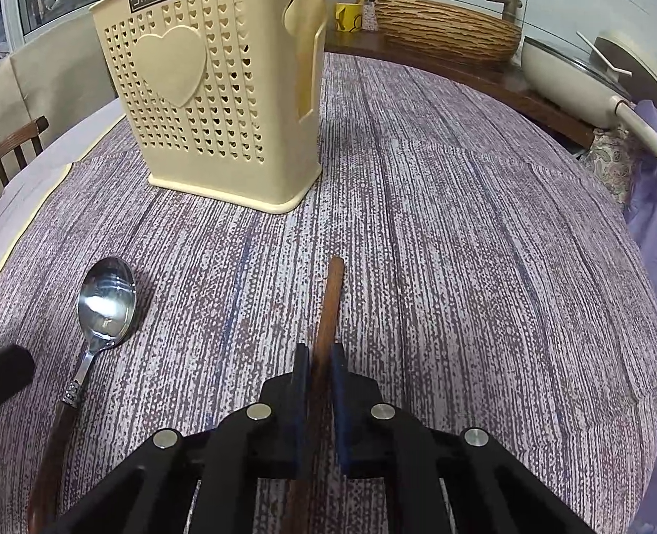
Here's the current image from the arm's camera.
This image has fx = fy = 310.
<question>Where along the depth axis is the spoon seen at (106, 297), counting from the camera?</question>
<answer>around 12.2 centimetres</answer>
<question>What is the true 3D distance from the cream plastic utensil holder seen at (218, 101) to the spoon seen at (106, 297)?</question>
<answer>around 11.7 centimetres</answer>
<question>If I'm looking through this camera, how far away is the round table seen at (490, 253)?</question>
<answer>around 17.1 centimetres</answer>
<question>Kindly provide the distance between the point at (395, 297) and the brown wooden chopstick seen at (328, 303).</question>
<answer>around 3.4 centimetres</answer>
